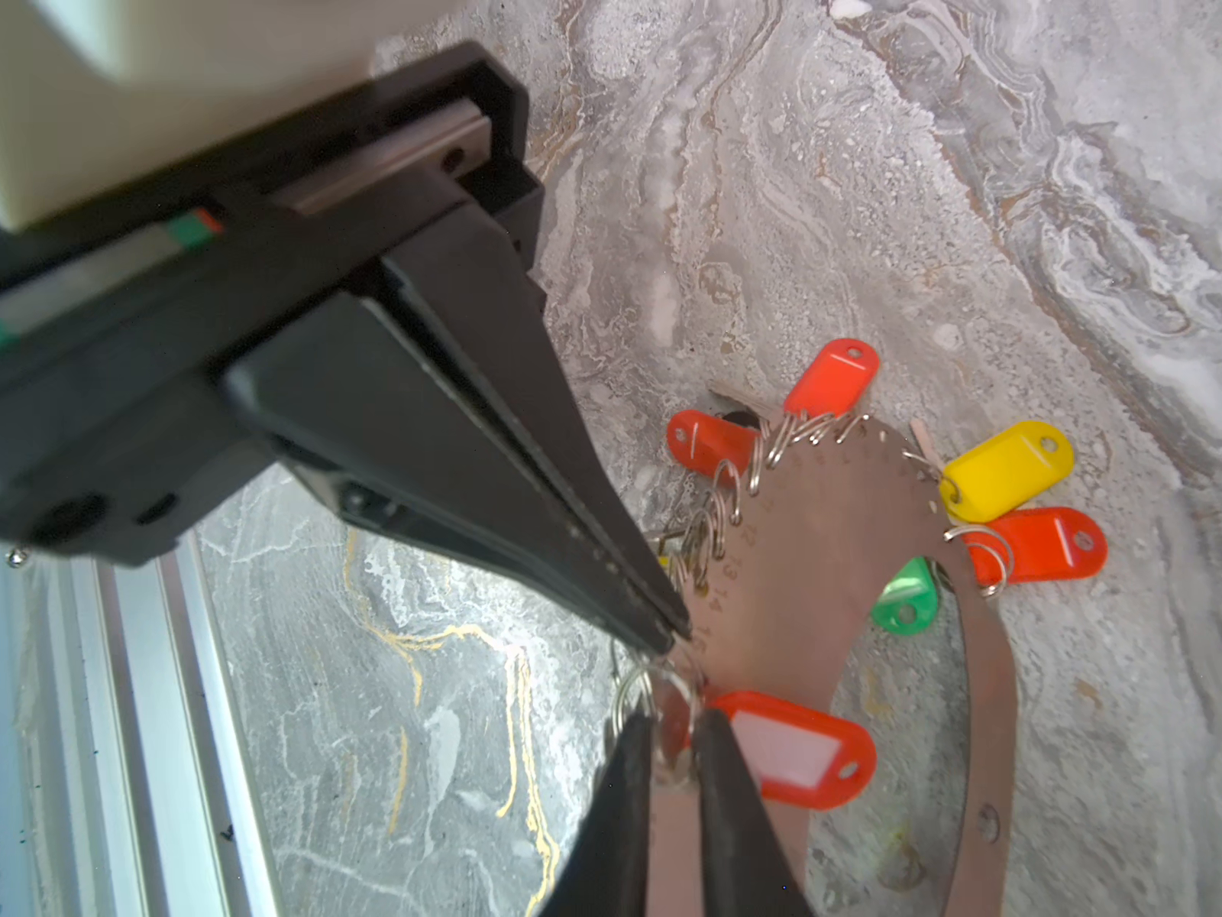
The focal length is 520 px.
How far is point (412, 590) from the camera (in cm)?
20.6
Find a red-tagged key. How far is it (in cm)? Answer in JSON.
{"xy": [790, 749], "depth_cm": 11.3}
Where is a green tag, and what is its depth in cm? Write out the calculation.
Position in the image: (908, 596)
Edges: (889, 632), (932, 571)
Span in the image = sqrt((932 - 889)^2 + (632 - 571)^2) = 75 px
Real span: about 2.2 cm
Distance from the camera = focal length * real span / span in the image = 520 * 2.2 / 75 = 15.3 cm
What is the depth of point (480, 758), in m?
0.183
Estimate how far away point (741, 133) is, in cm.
24.5
